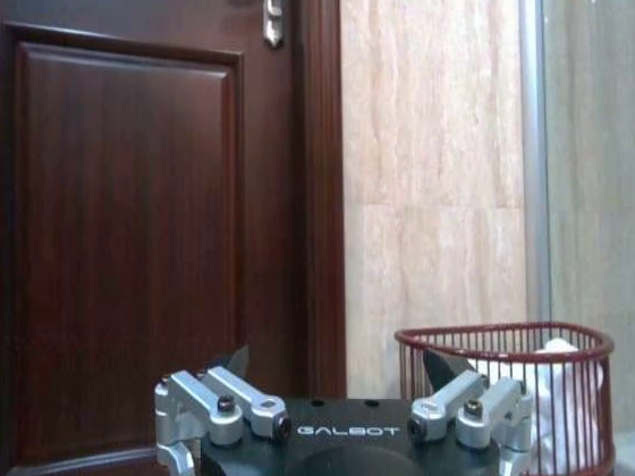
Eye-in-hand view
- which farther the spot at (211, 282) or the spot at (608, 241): spot at (608, 241)
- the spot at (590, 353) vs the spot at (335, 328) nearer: spot at (590, 353)
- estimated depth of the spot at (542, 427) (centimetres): 55.7
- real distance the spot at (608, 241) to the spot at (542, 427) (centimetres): 62.3
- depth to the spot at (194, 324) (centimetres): 76.4
